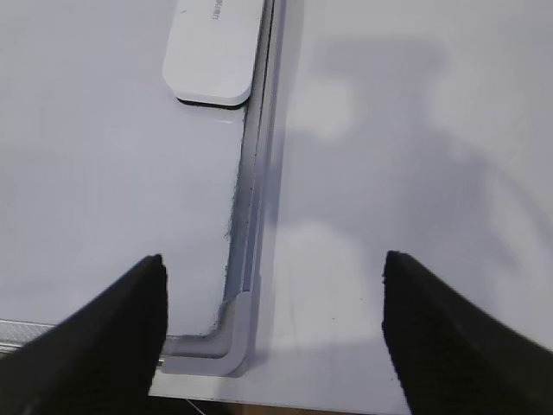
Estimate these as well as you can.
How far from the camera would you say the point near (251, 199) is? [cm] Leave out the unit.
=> 28.6
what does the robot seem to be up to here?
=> Maybe reaching for the white rounded block
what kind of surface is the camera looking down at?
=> A smooth white surface, with a grey-framed white panel on the left.
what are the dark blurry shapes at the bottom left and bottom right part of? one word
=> Gripper
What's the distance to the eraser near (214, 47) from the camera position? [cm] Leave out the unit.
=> 30.2
